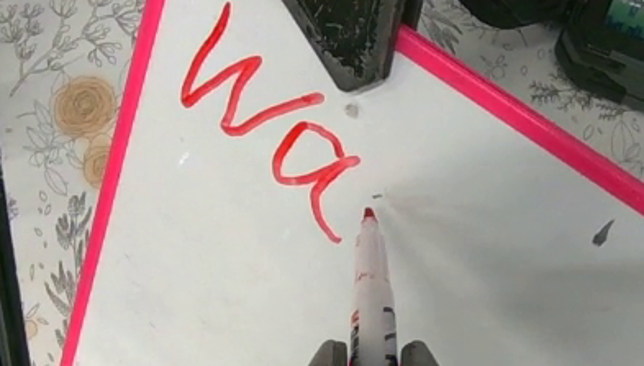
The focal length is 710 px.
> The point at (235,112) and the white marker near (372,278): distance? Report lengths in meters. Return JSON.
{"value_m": 0.078}
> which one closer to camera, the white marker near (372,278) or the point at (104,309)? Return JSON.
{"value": "white marker near (372,278)"}
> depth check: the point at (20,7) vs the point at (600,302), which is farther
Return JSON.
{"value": "point at (20,7)"}
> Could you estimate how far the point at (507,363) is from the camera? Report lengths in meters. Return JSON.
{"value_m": 0.196}
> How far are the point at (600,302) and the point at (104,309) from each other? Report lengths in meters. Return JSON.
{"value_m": 0.187}
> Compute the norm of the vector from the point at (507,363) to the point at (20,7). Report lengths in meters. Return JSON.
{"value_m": 0.400}
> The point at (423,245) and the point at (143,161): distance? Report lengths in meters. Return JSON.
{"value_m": 0.099}
